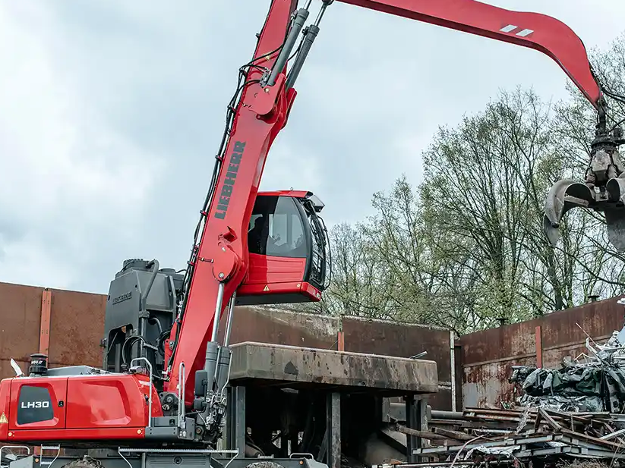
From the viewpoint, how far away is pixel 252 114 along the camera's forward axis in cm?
1039

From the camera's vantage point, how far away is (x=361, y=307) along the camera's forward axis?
104ft

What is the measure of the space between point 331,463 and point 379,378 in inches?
56.0

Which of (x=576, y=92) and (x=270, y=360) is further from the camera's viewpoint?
(x=576, y=92)

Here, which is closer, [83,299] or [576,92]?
[83,299]

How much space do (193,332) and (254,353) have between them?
314 centimetres

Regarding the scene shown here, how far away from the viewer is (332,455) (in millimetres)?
13724

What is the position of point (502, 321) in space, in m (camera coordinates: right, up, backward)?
(5.55, -2.57, -28.15)

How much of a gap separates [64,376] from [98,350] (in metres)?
7.06

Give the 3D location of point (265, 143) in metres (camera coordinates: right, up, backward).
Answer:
(-0.50, 0.96, -10.31)

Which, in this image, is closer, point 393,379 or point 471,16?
point 471,16

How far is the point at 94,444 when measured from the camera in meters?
9.65

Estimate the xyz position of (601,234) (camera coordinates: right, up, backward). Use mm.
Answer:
(8415, 1, -27974)

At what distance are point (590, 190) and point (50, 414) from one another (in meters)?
5.95

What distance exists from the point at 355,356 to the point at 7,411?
18.6 ft

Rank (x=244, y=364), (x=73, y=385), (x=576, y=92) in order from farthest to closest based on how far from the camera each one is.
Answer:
(x=576, y=92)
(x=244, y=364)
(x=73, y=385)

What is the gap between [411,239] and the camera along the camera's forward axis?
3263 centimetres

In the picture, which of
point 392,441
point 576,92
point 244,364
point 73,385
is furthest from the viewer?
point 576,92

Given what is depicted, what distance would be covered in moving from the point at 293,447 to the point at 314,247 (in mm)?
6302

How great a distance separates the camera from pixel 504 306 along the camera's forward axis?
28314mm

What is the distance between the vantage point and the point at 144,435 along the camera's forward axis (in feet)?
30.6

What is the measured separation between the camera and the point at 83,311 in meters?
16.6

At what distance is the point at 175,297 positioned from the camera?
10.5 metres
